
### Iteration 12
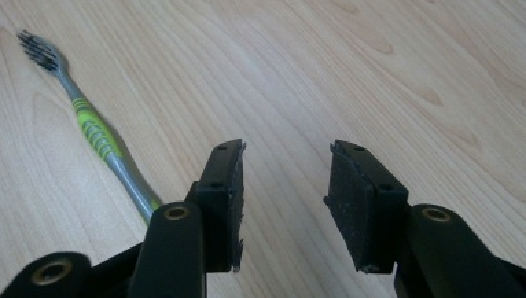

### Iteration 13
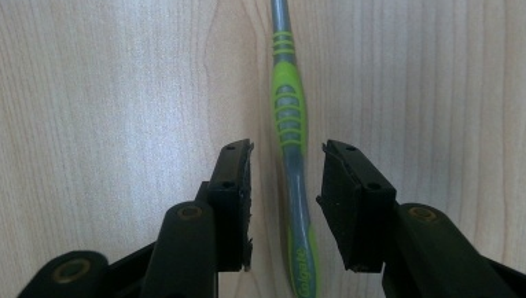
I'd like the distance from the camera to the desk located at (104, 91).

12.7 centimetres

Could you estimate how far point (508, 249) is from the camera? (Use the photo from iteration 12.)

18.1 centimetres

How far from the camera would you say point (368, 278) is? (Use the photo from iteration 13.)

14.8 centimetres

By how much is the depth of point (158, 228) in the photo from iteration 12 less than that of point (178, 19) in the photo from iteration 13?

5.8 centimetres

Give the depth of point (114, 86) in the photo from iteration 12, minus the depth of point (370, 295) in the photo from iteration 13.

4.2 centimetres

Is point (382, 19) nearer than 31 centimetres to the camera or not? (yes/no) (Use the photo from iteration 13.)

Yes

